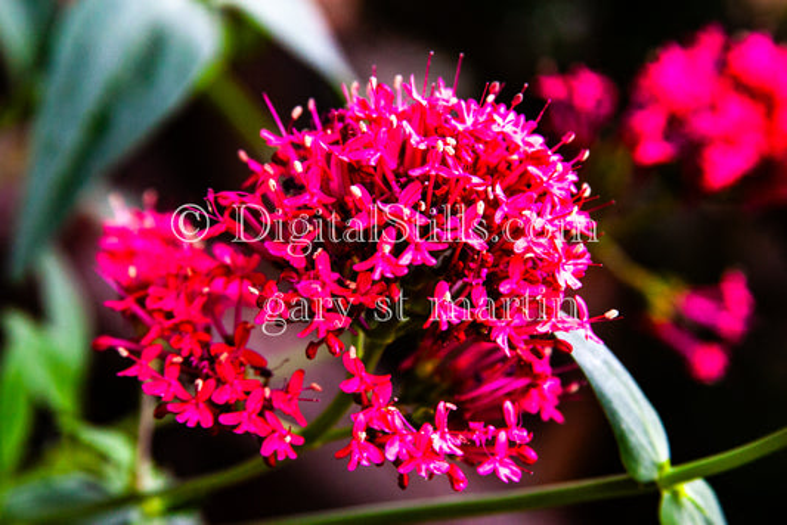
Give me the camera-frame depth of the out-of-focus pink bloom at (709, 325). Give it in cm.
around 18.9 cm

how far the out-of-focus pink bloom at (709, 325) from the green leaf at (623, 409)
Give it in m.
around 0.067 m

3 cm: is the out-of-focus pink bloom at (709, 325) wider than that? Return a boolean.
false

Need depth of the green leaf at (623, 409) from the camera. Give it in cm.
around 12.8 cm

